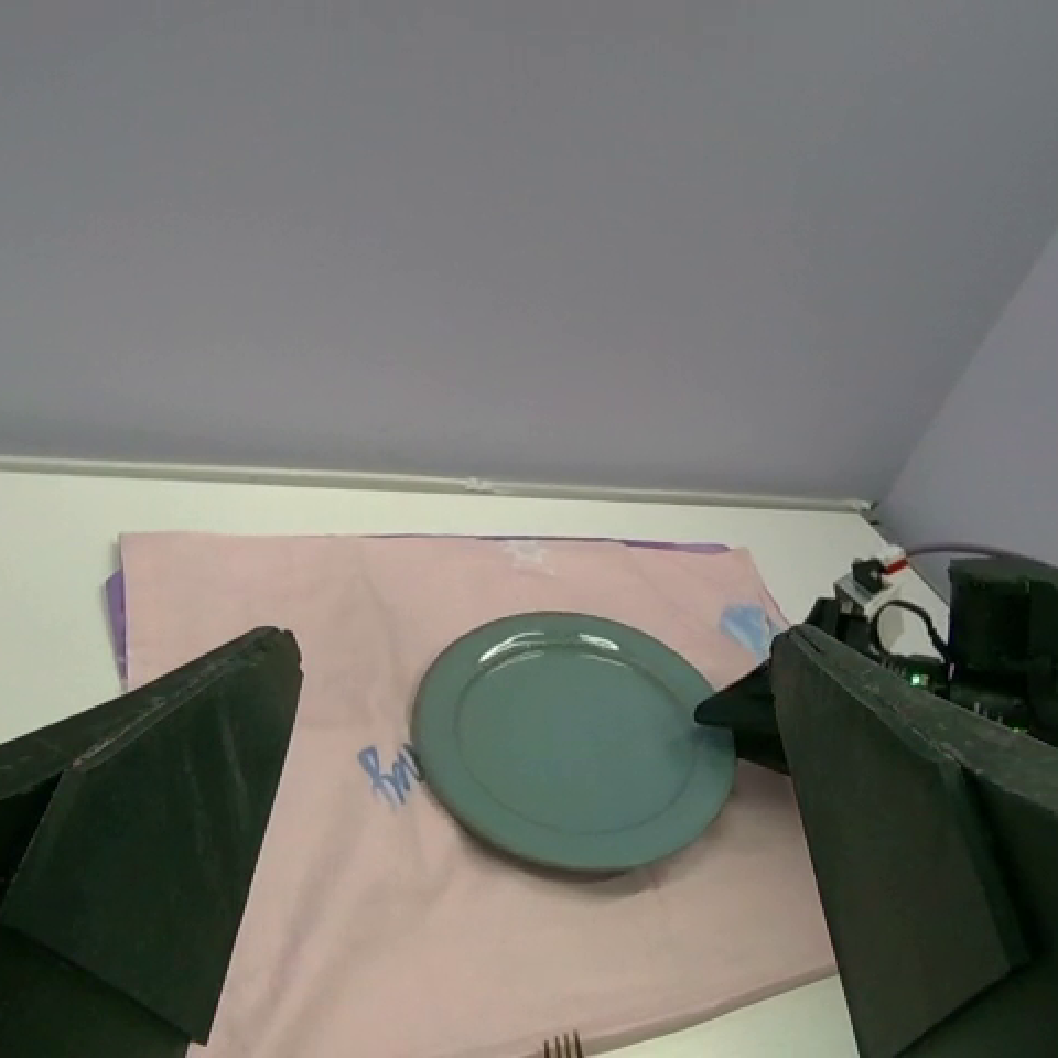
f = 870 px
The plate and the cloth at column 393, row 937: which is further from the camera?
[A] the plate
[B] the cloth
[A] the plate
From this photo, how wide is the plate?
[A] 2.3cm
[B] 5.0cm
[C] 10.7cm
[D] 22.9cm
[D] 22.9cm
